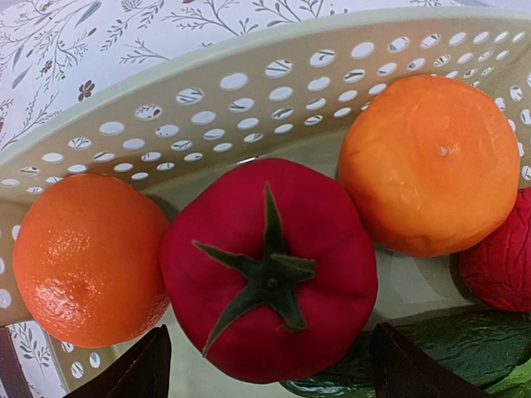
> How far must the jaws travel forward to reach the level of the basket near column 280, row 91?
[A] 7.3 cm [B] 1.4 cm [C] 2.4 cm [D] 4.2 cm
D
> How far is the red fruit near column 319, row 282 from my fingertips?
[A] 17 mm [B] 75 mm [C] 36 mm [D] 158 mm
C
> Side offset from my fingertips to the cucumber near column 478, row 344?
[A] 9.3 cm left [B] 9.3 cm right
B
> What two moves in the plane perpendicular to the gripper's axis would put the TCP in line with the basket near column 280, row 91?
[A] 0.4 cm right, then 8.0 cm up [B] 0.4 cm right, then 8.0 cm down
A
